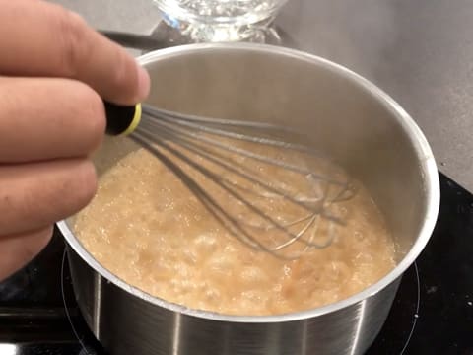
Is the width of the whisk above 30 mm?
Yes.
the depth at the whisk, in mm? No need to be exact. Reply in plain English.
Looks like 479 mm.
